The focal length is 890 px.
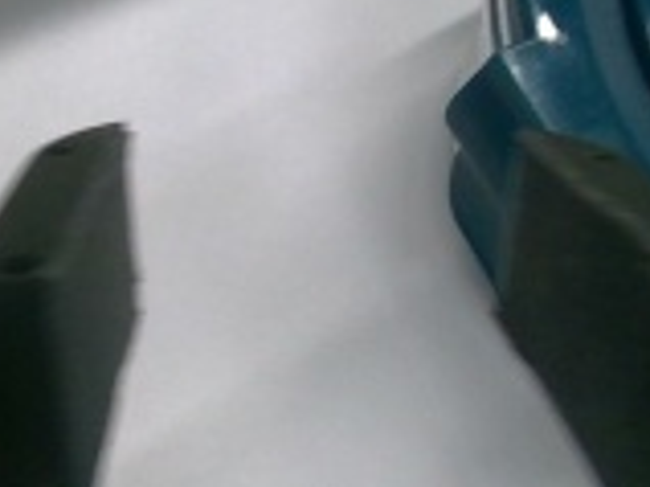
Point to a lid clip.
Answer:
(492, 141)

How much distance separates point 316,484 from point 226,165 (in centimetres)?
6.9

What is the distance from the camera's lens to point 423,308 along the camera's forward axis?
19.1 centimetres

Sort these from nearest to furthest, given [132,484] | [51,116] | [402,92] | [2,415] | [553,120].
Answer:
[2,415] < [553,120] < [132,484] < [51,116] < [402,92]

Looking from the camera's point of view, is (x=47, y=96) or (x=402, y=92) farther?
(x=402, y=92)

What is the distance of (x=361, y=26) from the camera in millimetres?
216

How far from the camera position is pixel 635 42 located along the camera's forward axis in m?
0.147

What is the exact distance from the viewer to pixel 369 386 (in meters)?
0.181

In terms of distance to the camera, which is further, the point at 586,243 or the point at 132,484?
the point at 132,484

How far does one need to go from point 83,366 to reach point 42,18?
13.3 centimetres

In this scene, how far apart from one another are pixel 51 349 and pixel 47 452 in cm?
1.1

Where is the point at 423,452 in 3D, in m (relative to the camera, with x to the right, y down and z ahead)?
(0.019, 0.041, 0.178)

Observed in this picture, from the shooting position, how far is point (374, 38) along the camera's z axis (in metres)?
0.215

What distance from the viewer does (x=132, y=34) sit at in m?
0.199

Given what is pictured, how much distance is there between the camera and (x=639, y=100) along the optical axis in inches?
5.66

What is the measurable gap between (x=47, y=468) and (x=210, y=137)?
120mm

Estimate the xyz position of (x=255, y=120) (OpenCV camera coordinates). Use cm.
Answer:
(-1.6, -2.8, 19.8)

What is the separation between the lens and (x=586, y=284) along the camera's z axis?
9.2 cm
